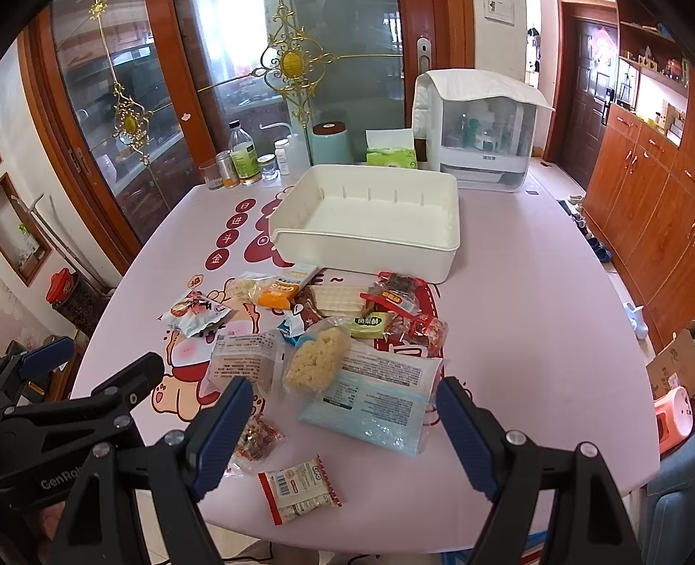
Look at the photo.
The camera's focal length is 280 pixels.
The depth of point <305, 421> is 30.4 centimetres.
In camera coordinates, point <346, 456> has a depth of 27.6 centimetres.
Point <484, 426> has a depth from the camera of 7.6 centimetres.
In terms of distance to the camera, between point <119, 207> and point <306, 64> the larger belongs to point <119, 207>.
The real-world distance between point <119, 207> and point <305, 421> is approximately 126.5 centimetres.
The distance from the camera to point <343, 509> comes out to 23.2 centimetres.
From the lens, point <250, 374> is about 31.2 centimetres away.
The straight-line distance between point <484, 426> and point <343, 509> is 25.6 centimetres.
